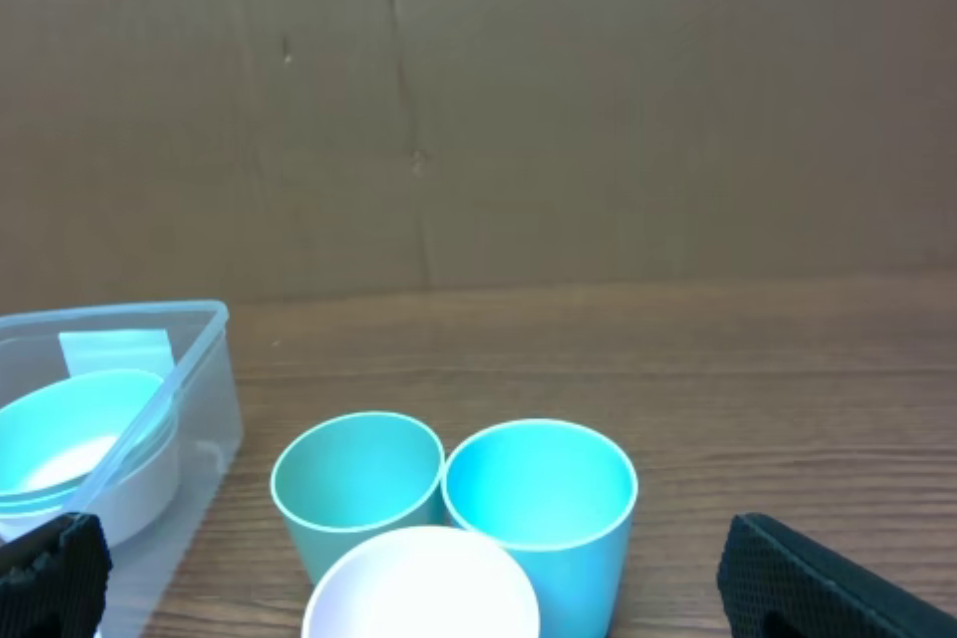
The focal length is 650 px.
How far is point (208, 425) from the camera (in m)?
0.39
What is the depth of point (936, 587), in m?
0.28
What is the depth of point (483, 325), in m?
0.57
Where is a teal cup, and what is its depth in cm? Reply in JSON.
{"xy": [541, 477], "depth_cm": 29.5}
